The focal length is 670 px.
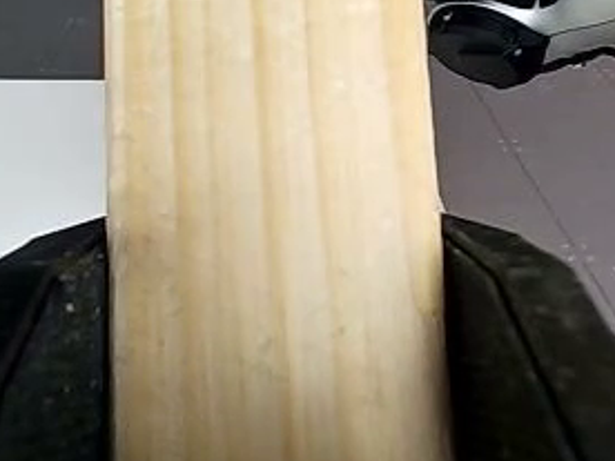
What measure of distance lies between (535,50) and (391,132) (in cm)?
31.6

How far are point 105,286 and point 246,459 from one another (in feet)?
0.084

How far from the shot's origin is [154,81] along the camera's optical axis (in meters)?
0.081

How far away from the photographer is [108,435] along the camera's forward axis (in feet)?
0.259

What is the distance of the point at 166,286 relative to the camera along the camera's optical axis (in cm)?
7.9

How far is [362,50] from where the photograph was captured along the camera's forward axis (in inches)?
3.18

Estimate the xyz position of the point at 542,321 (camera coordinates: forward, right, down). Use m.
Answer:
(0.067, 0.022, 0.008)

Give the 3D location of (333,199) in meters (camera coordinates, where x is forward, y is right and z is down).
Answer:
(0.079, 0.003, -0.004)

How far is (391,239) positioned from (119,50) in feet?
0.133

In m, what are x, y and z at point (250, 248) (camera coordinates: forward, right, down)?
(0.079, -0.007, 0.002)

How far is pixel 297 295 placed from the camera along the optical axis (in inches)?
3.08

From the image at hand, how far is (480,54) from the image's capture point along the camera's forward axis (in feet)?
1.215

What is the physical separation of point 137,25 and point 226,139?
18 mm

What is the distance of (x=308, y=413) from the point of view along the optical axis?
7.8cm

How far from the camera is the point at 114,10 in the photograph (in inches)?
3.22

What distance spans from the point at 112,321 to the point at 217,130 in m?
0.026

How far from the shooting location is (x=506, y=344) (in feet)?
0.217

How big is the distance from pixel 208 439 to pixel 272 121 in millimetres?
37
